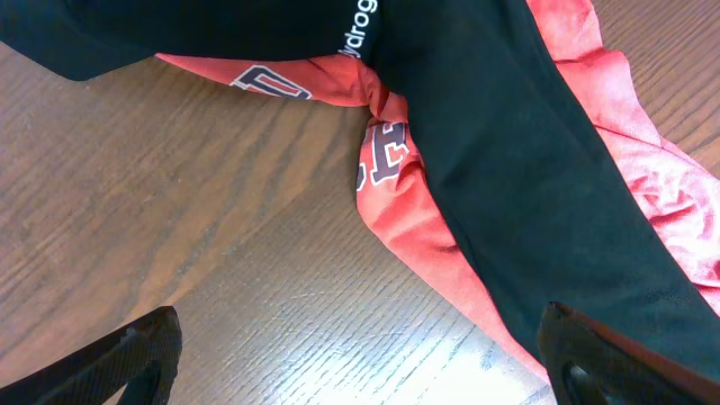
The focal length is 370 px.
The distance from the fingertips to the cloth at <673, 187> is 27 centimeters.
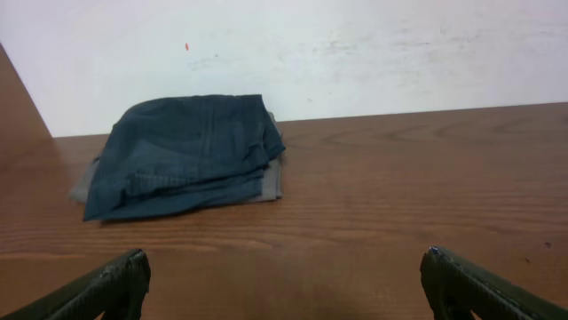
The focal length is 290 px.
The distance from the fingertips to the cloth at <192, 146> is 37 centimeters.
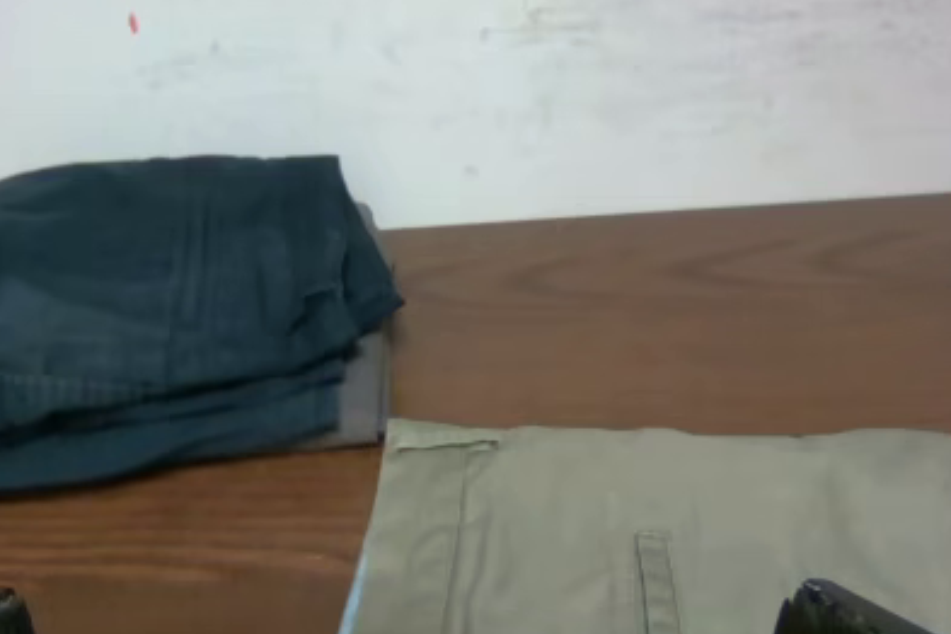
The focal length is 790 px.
The distance from the fingertips to the cloth at <146, 301> is 36 centimeters.
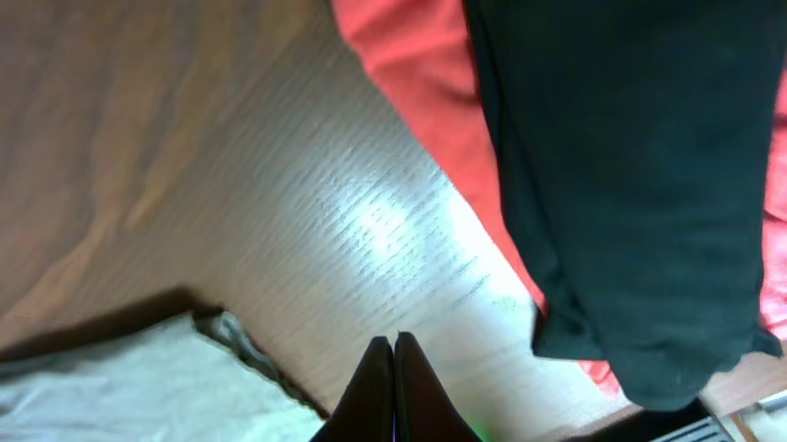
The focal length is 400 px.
The distance from the fingertips to the cloth at <406, 34> is 12 centimeters.
